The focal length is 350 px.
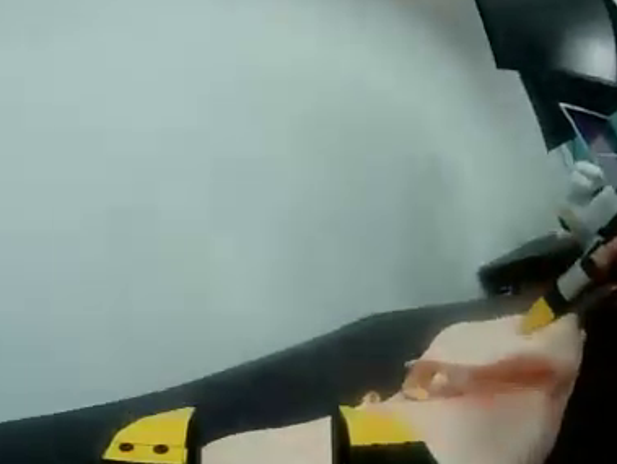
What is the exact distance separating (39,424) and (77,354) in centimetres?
14.5

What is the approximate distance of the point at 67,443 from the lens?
0.273 m

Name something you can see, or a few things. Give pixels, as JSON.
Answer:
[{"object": "towel", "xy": [474, 391]}, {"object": "black monitor", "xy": [549, 15]}]

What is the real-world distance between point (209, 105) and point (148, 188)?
0.263 meters

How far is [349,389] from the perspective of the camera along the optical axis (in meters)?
0.360

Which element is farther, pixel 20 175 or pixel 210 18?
pixel 210 18

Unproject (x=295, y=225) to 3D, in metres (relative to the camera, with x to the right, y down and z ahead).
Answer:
(-0.030, -0.015, 0.805)

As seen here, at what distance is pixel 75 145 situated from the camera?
0.531m

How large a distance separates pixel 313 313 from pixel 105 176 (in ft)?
1.753

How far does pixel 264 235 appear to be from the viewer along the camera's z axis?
0.746 meters

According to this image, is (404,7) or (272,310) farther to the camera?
(404,7)

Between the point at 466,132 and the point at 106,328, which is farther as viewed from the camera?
the point at 466,132

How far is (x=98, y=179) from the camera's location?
1.800 feet

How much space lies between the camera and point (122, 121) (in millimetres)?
603

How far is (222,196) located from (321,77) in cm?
57.2

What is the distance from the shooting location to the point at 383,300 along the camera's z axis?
3.067 feet

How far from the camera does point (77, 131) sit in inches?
21.21

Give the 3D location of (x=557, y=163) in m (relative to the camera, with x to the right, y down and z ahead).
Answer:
(2.005, -0.579, 2.192)
